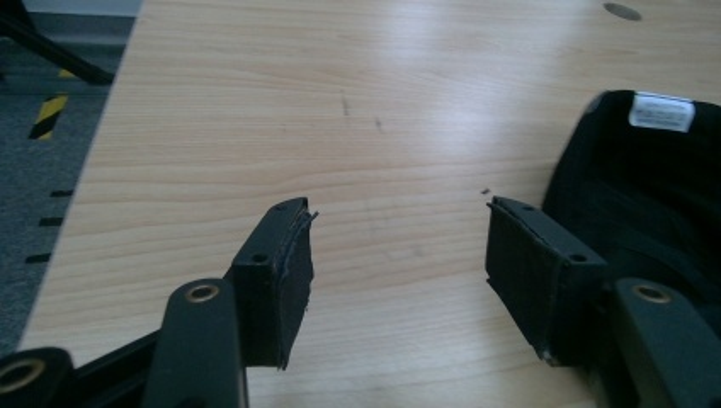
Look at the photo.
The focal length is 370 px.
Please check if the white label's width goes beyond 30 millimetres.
nope
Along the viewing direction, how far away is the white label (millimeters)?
212 millimetres
